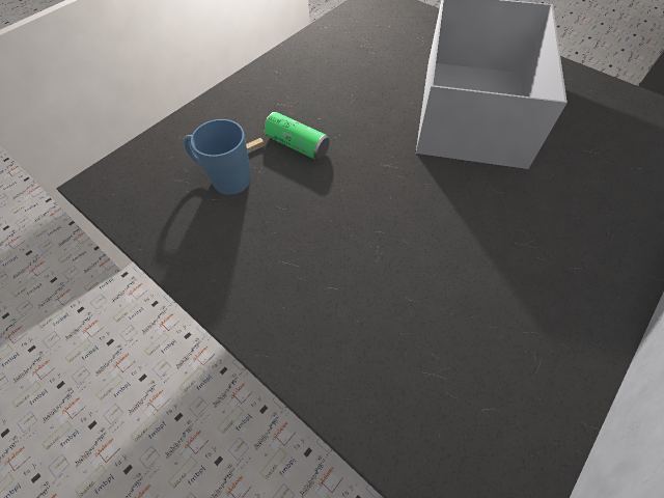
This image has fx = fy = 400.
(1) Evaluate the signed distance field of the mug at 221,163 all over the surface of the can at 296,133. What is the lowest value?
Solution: about 8.1 cm
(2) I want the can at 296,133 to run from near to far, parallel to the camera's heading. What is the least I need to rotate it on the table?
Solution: about 55°
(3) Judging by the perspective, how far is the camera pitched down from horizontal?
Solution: about 58°
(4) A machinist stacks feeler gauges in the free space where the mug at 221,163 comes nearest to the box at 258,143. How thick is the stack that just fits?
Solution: about 2.8 cm
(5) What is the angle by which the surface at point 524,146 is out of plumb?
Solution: about 0°
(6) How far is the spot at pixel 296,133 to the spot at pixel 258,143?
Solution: about 9.0 cm
